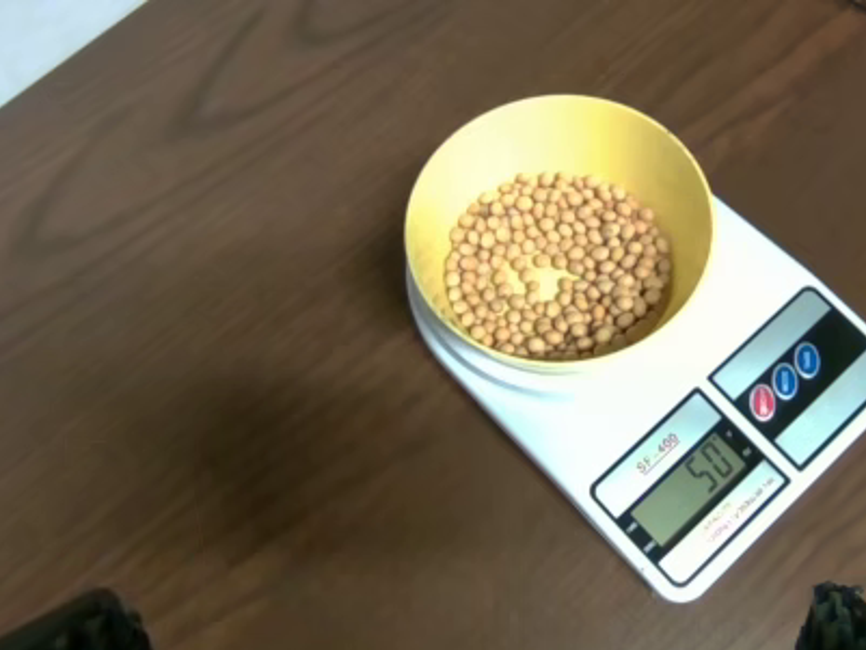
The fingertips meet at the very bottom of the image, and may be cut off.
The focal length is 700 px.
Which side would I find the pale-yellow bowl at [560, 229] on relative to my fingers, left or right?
right
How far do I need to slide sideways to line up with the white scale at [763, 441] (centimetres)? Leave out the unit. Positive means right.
+12.3
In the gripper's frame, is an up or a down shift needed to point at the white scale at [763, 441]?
down
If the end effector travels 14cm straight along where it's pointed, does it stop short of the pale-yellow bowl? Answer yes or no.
Yes.
